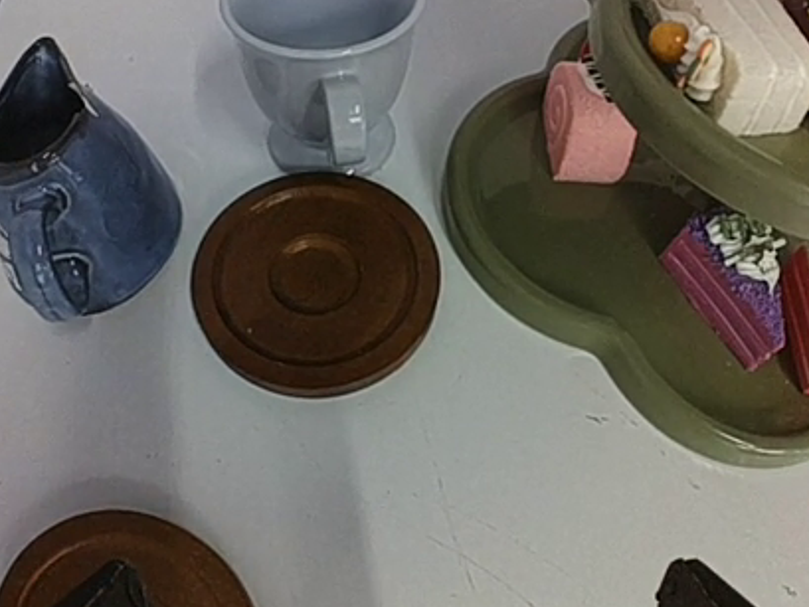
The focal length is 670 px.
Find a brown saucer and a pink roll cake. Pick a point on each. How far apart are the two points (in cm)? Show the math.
Brown saucer: at (315, 283), depth ≈ 29.3 cm
Pink roll cake: at (592, 139), depth ≈ 31.9 cm
Difference in the image plane ≈ 14.8 cm
Depth difference = 31.9 − 29.3 = 2.6 cm
Straight-line distance = √(difference in the image plane² + depth difference²) = √(14.8² + 2.6²) = 15.0 cm
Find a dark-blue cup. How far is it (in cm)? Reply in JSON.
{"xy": [82, 208], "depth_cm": 24.6}
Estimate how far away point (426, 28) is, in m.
0.398
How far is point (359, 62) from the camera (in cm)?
25.1
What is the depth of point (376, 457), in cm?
26.1
